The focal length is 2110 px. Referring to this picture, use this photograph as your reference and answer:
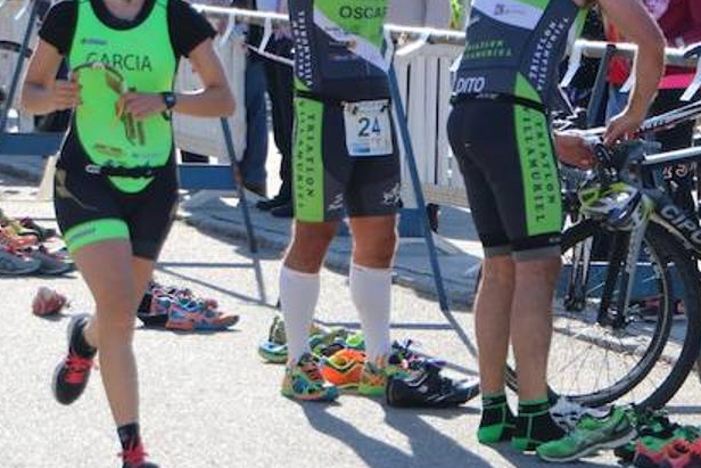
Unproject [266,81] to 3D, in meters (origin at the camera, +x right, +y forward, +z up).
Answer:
(-0.51, 12.86, 0.93)

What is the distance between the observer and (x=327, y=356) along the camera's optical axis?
8535 millimetres

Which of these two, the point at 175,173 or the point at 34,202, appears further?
the point at 34,202

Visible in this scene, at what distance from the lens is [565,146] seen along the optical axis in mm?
7636

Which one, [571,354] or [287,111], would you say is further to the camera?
[287,111]

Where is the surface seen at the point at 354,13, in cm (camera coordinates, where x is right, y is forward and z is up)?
(2, 814, 85)

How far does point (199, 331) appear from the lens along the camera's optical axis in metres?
9.52

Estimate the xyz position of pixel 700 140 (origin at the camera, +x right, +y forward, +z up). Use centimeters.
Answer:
(144, 862, 38)

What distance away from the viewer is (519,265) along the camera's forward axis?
7263 millimetres

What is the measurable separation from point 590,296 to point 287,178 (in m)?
4.50

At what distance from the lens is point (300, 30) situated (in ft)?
26.9

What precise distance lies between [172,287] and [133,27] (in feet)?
11.6

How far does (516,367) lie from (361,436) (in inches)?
24.2

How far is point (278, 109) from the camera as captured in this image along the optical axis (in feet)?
41.5

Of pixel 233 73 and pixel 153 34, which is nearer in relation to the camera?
pixel 153 34

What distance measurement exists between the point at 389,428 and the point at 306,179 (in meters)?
1.06

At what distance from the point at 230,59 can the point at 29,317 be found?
353cm

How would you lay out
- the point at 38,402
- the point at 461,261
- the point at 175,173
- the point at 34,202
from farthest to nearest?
the point at 34,202 > the point at 461,261 > the point at 38,402 > the point at 175,173

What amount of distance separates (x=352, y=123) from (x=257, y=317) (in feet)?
6.73

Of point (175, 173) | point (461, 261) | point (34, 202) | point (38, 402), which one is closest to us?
point (175, 173)

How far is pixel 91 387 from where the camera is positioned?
322 inches

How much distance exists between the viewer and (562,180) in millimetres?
7989

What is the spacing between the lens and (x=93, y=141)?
667 cm
